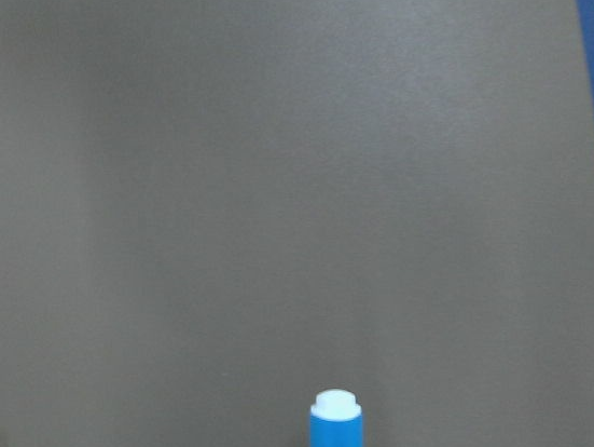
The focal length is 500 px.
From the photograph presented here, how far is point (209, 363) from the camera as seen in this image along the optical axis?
23.8 centimetres

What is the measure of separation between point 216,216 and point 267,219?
0.026m

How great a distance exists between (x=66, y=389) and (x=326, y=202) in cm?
15.8

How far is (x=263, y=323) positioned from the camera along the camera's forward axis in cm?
23.8

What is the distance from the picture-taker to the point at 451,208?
9.34 inches

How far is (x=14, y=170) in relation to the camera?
26.0cm

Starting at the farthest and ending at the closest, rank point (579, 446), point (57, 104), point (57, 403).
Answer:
point (57, 104), point (57, 403), point (579, 446)

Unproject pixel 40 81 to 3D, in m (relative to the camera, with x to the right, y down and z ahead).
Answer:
(-0.137, -0.076, 0.265)

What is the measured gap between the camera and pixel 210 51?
25.8cm

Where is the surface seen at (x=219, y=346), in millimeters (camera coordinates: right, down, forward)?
(-37, 59, 238)

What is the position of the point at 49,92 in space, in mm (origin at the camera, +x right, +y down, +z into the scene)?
(-131, -69, 264)

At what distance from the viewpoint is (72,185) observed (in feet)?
0.839

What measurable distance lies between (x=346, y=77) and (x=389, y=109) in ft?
0.089

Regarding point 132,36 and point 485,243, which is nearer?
point 485,243

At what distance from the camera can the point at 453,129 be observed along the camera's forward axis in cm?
24.2

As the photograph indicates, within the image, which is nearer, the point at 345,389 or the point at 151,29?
the point at 345,389

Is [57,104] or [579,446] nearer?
[579,446]

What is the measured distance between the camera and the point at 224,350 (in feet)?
0.780

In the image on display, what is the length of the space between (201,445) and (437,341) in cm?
12.1

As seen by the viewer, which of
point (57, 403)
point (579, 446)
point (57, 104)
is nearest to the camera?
point (579, 446)

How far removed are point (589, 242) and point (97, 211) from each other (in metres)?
0.238

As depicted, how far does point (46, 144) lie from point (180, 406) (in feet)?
0.496

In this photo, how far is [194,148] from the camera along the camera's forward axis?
25.2 cm
